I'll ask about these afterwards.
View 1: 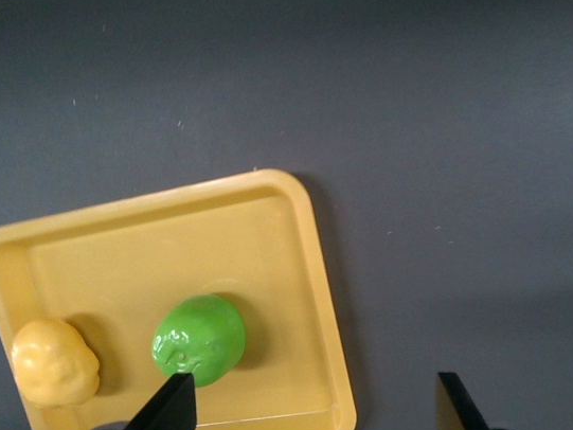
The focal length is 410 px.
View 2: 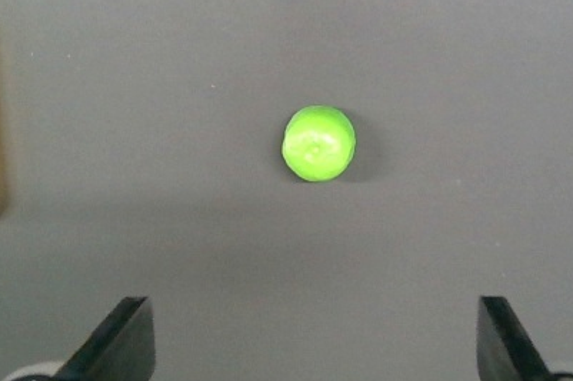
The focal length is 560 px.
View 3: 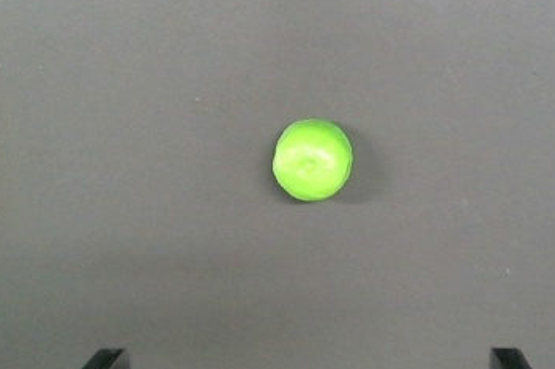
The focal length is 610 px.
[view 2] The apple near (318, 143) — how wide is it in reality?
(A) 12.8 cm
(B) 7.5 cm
B
